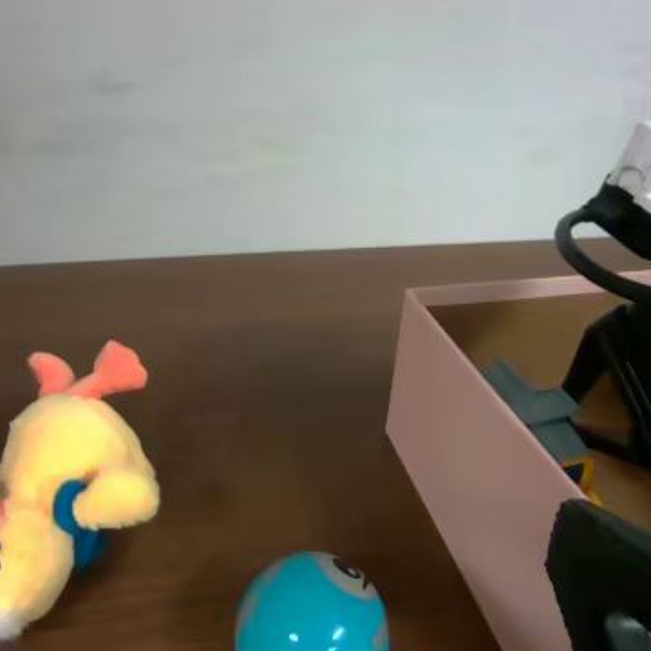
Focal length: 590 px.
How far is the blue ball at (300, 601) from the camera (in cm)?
22.0
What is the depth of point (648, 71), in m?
0.616
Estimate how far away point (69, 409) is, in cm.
29.0
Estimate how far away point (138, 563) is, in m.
0.290
